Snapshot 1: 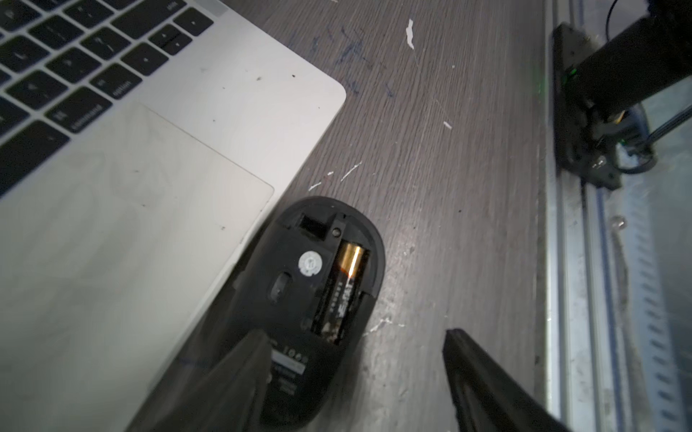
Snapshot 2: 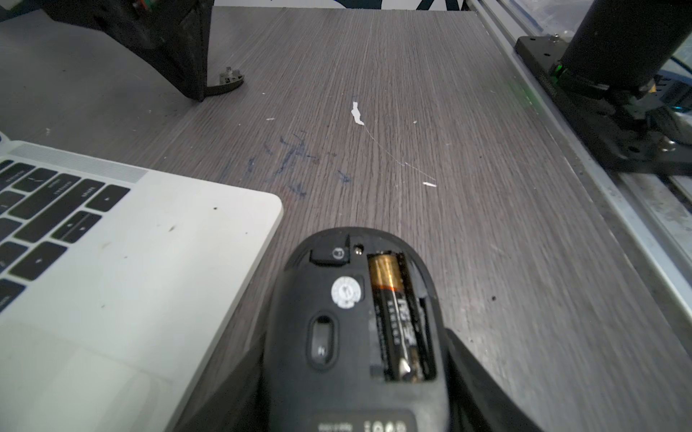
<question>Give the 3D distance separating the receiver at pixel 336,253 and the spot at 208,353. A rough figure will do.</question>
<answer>Close to 65 mm.</answer>
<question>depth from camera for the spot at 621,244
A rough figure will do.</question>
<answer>That's 129 mm.</answer>
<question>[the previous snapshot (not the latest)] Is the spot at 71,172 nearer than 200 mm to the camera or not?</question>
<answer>Yes</answer>
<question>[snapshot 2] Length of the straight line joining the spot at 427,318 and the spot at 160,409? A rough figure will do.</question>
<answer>Close to 98 mm.</answer>
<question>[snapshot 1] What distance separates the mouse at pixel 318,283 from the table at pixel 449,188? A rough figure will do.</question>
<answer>About 126 mm apart.</answer>
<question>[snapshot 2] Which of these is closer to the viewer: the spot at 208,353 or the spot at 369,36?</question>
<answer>The spot at 208,353 is the nearer one.</answer>
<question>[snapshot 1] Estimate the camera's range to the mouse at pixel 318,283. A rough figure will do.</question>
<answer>About 105 mm.</answer>
